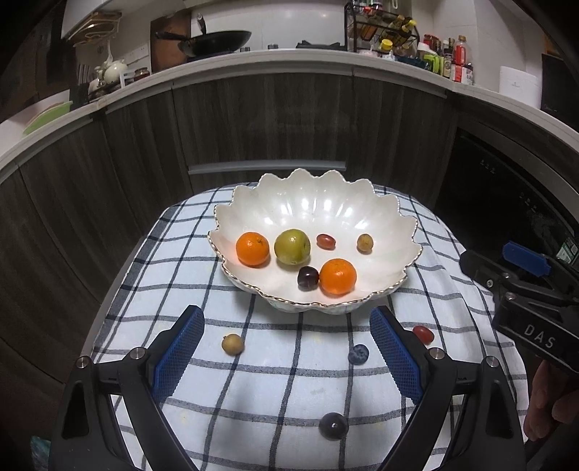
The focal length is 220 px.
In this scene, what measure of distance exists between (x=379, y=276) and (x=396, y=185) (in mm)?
642

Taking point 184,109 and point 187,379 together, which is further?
point 184,109

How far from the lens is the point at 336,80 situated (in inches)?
20.84

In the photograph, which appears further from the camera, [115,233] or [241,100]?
[115,233]

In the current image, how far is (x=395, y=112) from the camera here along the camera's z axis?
22.61 inches

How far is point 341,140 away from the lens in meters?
0.67

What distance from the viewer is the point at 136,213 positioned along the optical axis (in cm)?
89.3

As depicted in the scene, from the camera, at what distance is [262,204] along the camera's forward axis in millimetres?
373

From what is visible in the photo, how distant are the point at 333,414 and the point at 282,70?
30.36 inches

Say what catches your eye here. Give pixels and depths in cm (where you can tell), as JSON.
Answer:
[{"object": "wok", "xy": [217, 40]}, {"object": "green fruit", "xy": [291, 246], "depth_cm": 27.8}, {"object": "dark grape", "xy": [333, 426], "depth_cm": 14.1}, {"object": "checked cloth", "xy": [261, 391], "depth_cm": 18.6}, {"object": "white scalloped bowl", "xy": [311, 203], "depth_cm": 39.5}, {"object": "blueberry", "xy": [358, 353], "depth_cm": 20.2}]

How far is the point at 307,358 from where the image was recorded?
214 mm

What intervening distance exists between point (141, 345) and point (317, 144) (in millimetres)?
721

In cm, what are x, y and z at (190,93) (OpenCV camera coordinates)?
(-31.7, -50.5, 55.3)

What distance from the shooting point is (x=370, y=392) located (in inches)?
7.03

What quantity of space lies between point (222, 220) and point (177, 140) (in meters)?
0.59

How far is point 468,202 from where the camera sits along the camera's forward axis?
21.52 inches

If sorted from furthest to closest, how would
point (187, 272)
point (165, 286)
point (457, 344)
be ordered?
point (187, 272) > point (165, 286) > point (457, 344)

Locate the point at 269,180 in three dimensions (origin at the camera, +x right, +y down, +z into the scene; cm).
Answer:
(-3.1, -11.7, 38.0)
